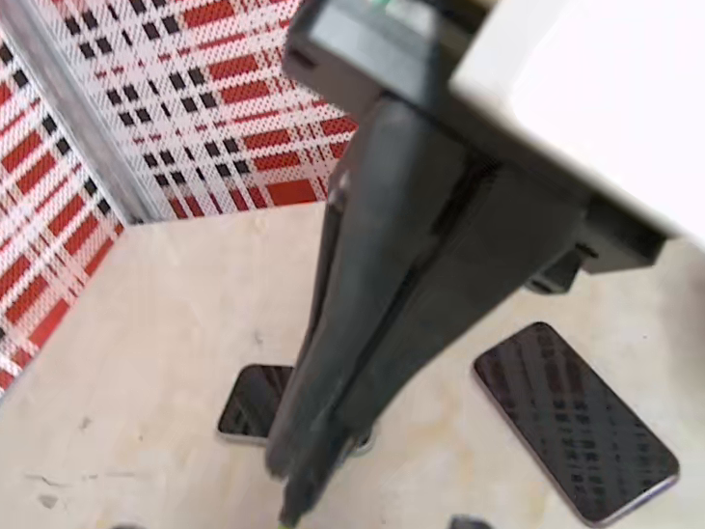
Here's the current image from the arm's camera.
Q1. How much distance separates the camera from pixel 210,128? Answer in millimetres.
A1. 843 millimetres

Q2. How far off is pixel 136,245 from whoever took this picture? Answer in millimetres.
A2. 866 millimetres

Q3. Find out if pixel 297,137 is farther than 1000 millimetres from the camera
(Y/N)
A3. N

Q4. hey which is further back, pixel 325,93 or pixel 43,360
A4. pixel 43,360

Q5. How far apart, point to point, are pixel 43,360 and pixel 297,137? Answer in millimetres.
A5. 398 millimetres

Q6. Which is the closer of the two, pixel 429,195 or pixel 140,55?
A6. pixel 429,195

